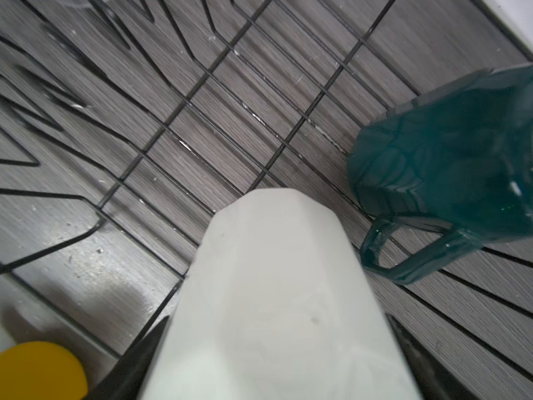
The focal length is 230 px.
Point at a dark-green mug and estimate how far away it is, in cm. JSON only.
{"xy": [498, 160], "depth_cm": 8.4}
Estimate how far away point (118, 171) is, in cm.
19.3
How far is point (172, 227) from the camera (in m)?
0.197
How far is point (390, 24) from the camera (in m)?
0.216
